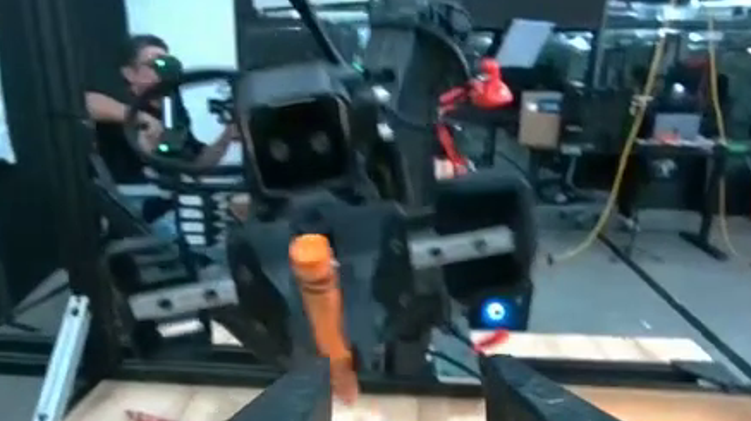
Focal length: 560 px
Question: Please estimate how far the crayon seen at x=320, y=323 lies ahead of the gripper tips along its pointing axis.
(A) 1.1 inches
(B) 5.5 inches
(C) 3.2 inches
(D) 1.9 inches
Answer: D

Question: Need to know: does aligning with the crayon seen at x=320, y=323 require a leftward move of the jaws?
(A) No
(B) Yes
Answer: B

